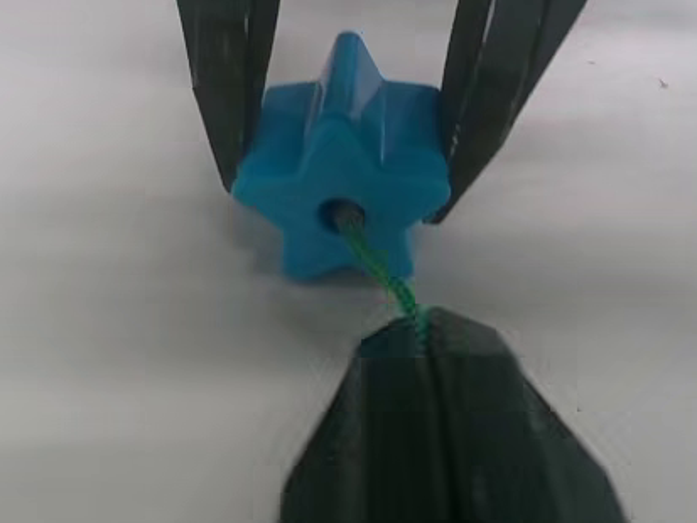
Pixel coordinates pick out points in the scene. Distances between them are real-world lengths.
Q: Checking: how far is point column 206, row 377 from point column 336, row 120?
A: Approximately 4.8 cm.
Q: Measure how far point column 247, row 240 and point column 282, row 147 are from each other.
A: Approximately 3.1 cm.
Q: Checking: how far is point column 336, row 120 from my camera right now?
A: Approximately 9.1 cm.
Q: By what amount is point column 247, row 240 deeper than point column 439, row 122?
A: Approximately 2.5 cm.
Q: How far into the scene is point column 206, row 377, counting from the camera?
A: Approximately 11.0 cm.
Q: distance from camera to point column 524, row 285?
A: Approximately 12.2 cm.
